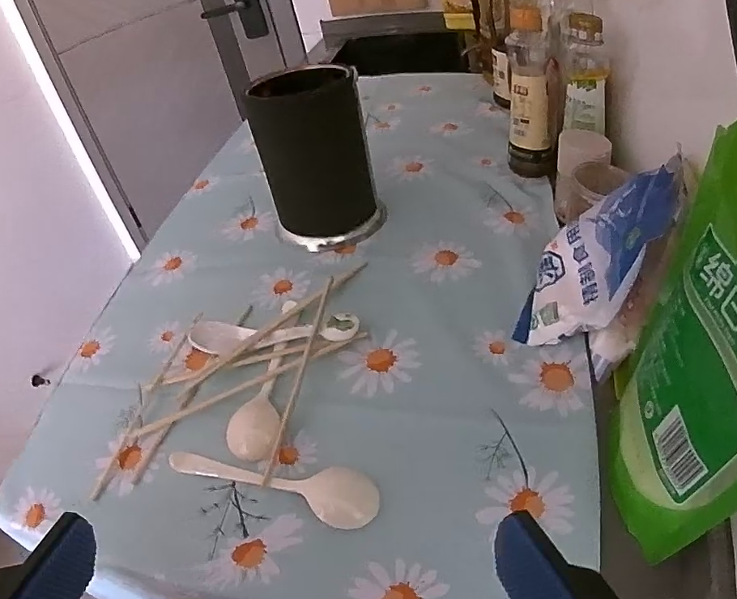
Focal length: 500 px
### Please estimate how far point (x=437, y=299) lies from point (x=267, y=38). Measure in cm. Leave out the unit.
124.2

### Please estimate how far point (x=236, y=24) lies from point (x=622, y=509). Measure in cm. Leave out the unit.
150.8

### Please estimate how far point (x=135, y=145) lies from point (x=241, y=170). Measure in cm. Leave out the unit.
123.4

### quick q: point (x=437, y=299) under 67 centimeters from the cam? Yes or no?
Yes

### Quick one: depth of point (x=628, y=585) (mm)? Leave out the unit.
230

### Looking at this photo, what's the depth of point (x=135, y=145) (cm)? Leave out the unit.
163.0

